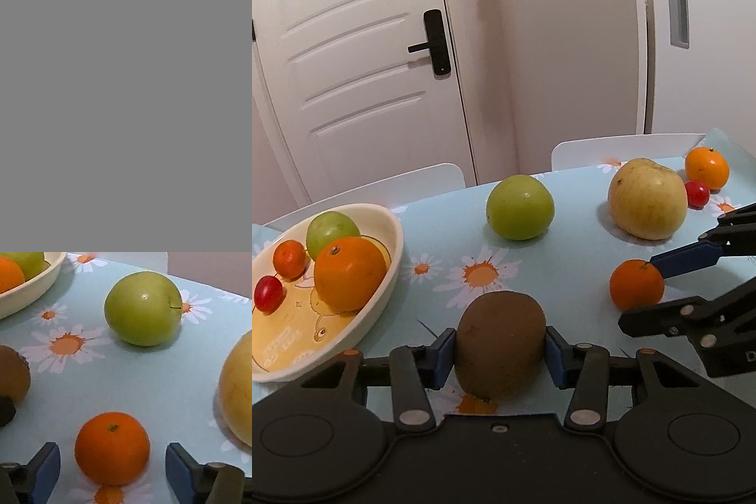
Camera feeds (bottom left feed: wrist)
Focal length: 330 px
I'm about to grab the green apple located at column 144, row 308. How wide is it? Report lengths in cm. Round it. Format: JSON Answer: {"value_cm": 6}
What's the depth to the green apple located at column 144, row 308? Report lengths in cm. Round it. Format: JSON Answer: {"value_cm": 21}
